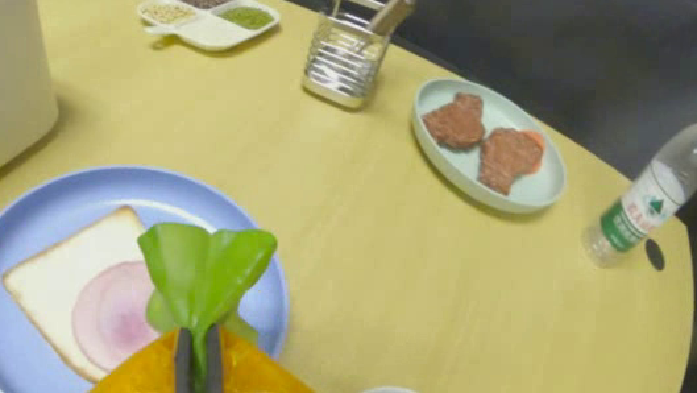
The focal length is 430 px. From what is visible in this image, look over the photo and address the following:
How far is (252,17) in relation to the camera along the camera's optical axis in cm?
52.2

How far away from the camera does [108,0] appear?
19.55 inches

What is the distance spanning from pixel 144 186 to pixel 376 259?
197mm

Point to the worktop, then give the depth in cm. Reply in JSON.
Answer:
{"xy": [380, 273], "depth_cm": 34.8}

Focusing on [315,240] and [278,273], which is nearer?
[278,273]

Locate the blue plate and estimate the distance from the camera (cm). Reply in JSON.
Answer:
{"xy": [11, 245], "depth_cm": 22.6}

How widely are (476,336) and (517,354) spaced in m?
0.049

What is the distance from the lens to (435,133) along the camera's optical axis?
0.462 metres

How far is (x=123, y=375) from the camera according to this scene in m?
0.102

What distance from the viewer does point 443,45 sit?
690 millimetres

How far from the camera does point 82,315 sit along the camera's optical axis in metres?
0.210

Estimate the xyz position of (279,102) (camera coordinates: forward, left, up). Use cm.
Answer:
(44.7, 7.0, 11.5)

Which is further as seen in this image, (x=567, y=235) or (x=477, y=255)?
(x=567, y=235)

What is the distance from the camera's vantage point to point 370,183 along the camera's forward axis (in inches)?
16.09

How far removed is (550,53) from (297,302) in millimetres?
601

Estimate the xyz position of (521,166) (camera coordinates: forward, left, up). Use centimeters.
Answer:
(47.2, -20.3, 3.4)

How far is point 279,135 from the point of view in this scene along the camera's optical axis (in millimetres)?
414

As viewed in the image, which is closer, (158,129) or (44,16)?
(158,129)

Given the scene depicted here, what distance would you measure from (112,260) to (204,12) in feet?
1.367
